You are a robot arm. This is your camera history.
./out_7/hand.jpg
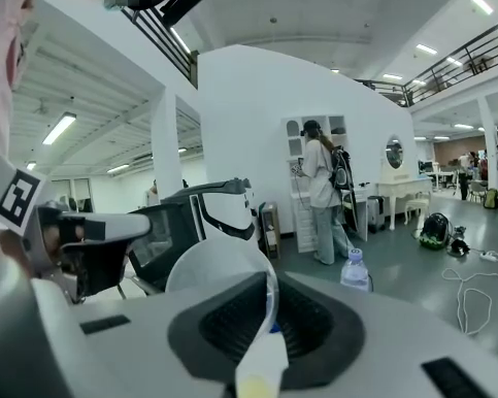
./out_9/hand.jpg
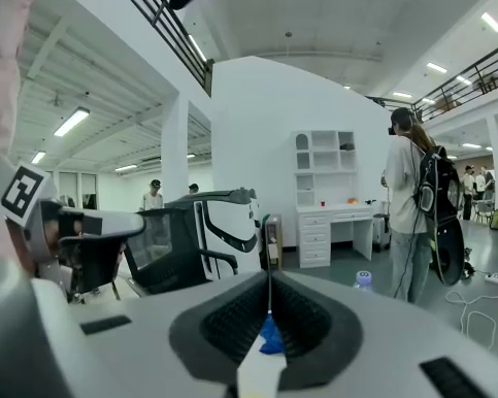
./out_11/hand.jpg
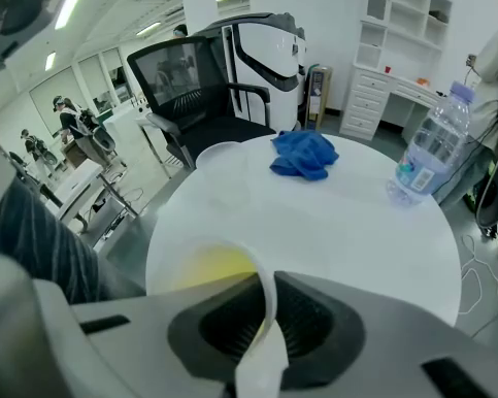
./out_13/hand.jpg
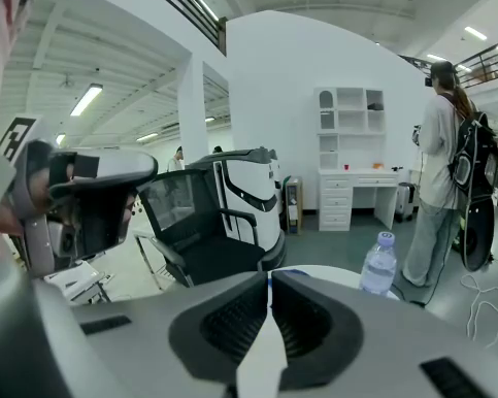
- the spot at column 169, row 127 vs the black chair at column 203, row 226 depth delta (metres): 3.82
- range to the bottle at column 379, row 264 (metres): 0.22
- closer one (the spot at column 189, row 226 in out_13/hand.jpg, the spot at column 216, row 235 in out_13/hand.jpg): spot at column 189, row 226 in out_13/hand.jpg
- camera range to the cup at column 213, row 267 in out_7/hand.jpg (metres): 0.13
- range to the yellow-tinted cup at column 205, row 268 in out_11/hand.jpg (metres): 0.13
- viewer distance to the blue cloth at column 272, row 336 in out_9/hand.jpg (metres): 0.31
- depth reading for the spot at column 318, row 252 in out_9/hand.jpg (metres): 1.75
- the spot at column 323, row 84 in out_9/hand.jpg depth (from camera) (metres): 2.09
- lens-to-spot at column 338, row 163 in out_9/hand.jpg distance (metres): 1.98
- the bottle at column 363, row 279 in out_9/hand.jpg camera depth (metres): 0.25
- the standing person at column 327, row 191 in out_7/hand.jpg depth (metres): 1.39
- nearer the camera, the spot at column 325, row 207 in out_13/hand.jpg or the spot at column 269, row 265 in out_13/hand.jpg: spot at column 269, row 265 in out_13/hand.jpg
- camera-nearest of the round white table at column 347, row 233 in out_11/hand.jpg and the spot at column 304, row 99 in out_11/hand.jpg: round white table at column 347, row 233 in out_11/hand.jpg
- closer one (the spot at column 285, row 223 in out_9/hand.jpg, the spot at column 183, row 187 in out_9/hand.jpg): spot at column 183, row 187 in out_9/hand.jpg
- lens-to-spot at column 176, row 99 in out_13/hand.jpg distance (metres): 3.12
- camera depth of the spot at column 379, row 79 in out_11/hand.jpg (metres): 0.89
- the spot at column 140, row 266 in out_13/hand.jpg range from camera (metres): 1.94
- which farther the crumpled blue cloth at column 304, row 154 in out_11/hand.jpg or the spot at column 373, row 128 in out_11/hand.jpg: spot at column 373, row 128 in out_11/hand.jpg
